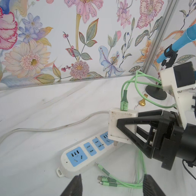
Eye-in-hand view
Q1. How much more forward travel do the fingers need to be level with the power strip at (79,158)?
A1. 13.3 cm

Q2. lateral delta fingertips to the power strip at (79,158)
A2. 7.1 cm left

